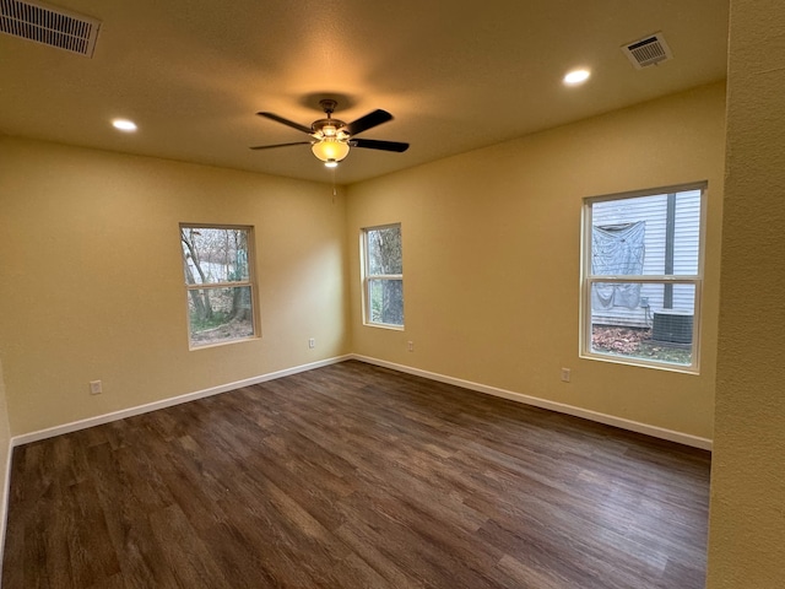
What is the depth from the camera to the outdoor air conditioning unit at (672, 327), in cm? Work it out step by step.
Edge pixels: (652, 327), (693, 327)
Physical size parallel to the image plane ≈ 33.6 cm
Size in pixels = 693 − 652 = 41 px
Focal length ≈ 370 px
Distance = focal length × physical size ÷ size in pixels = 370 × 33.6 ÷ 41 = 303.2 cm
